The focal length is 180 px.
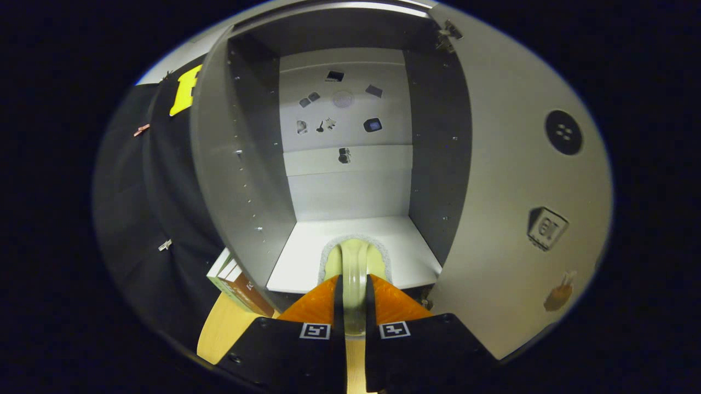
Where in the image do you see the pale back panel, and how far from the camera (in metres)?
[344,109], 0.388 metres

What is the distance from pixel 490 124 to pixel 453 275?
259mm

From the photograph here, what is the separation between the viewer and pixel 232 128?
207mm

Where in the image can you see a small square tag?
[546, 227]

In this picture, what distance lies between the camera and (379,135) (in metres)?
0.425

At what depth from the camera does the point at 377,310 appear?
86mm

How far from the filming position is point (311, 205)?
1.679 feet

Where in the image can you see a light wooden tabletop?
[222,328]

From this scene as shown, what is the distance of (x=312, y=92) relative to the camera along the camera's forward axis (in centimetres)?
35.9

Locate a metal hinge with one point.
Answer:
(448,34)

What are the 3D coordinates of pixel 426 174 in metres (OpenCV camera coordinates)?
(0.159, -0.075, 0.374)

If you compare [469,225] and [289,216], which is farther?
[289,216]

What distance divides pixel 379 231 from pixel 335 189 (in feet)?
0.576

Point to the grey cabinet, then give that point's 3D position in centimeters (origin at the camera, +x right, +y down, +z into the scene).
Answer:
(241, 163), at (-18.6, -7.6, 24.6)

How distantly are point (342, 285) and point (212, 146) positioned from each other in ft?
0.784

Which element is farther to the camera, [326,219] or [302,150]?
[326,219]

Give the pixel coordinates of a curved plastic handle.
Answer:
[355,268]

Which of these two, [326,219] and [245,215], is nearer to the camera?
[245,215]

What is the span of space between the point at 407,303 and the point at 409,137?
0.444m

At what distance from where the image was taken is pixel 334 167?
0.460m

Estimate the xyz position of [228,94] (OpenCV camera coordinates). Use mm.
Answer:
(-195, -195, 171)

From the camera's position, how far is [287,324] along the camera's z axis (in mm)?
62

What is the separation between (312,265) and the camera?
33.7cm
